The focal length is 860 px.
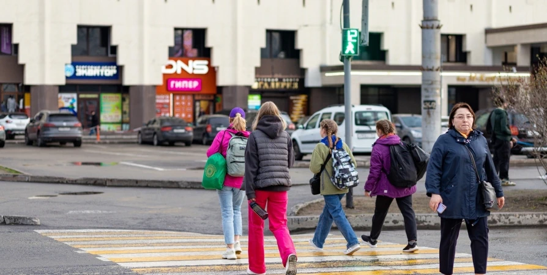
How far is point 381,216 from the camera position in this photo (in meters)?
10.8

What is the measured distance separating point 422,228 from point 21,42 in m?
39.2

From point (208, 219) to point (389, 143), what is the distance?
185 inches

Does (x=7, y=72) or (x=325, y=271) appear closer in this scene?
(x=325, y=271)

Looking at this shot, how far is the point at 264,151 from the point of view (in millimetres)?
8664

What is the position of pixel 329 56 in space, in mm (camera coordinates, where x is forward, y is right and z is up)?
(54469, 3539, 5124)

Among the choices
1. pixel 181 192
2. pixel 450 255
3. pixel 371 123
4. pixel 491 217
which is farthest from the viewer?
pixel 371 123

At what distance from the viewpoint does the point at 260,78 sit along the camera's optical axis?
5466 centimetres

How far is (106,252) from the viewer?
32.9 feet

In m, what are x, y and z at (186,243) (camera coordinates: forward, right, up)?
(10.99, -1.11, -1.35)

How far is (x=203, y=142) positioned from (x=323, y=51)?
15.2 m

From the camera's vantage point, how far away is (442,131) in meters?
30.3

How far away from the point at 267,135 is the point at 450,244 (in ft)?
7.05

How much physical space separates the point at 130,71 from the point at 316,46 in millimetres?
11823

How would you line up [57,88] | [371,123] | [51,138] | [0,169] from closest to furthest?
1. [0,169]
2. [371,123]
3. [51,138]
4. [57,88]

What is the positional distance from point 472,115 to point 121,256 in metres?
4.28

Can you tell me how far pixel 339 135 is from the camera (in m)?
27.8

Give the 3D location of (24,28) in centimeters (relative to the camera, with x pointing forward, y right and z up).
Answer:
(4828, -1397, 612)

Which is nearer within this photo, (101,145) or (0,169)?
(0,169)

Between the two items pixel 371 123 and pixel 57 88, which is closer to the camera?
pixel 371 123

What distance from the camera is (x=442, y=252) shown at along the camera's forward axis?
7.84m

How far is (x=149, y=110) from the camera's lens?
51.6 m

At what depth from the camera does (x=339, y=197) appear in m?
10.4
